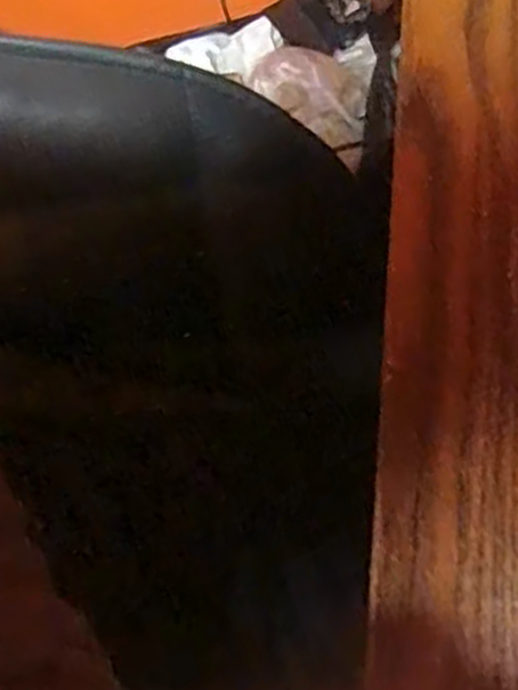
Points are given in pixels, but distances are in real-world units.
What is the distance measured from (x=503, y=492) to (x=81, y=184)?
0.326 metres

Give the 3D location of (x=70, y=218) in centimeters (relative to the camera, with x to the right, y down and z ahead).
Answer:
(-10.0, -6.9, 49.9)

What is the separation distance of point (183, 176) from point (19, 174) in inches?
3.29

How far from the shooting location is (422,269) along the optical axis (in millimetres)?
258

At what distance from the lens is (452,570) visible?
23.6 cm

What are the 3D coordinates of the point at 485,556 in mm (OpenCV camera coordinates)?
(57, 52, 235)

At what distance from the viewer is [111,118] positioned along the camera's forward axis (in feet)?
1.605

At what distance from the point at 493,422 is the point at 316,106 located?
59.4cm

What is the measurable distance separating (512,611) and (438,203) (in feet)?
0.361

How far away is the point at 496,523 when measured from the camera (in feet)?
0.775

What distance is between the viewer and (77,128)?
1.602 feet

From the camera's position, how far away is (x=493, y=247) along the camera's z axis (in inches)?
10.07

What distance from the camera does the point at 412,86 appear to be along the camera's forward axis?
0.272m

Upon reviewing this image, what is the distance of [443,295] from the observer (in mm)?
255

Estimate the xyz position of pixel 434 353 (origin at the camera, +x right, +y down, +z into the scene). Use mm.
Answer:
(48, 2, 252)

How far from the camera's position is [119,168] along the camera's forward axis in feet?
1.628
